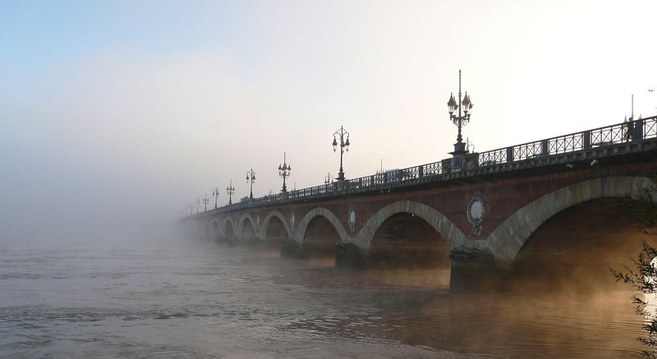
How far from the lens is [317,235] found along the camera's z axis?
49812mm

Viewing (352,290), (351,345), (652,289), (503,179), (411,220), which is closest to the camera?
(652,289)

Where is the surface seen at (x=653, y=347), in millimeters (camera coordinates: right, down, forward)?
(7613, 3927, 13484)

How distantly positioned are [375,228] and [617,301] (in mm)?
14856

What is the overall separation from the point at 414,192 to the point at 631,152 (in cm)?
1466

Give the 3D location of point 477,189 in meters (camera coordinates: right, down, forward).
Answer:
(6.46, 0.43, 24.94)

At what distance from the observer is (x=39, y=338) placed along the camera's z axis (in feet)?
49.4

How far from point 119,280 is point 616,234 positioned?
2448 cm

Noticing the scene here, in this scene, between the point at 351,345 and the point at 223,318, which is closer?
the point at 351,345

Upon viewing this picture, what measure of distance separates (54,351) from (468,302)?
49.4 ft

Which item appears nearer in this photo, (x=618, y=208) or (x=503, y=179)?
(x=618, y=208)

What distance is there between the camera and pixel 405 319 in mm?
18922

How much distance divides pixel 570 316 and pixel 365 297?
27.4ft

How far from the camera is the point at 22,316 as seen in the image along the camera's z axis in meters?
18.3

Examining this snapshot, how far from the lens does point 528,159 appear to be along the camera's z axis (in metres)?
20.9

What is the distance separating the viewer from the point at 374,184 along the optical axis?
115 ft

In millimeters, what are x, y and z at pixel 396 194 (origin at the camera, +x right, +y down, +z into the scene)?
(3846, 839, 32656)

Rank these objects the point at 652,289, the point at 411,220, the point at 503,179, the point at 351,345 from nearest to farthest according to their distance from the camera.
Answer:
the point at 652,289, the point at 351,345, the point at 503,179, the point at 411,220

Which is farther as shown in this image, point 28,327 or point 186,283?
point 186,283

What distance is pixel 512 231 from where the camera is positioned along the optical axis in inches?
878

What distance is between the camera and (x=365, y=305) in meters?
22.5

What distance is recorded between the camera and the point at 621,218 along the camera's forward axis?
68.7 ft

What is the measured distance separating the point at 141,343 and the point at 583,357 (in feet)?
35.3
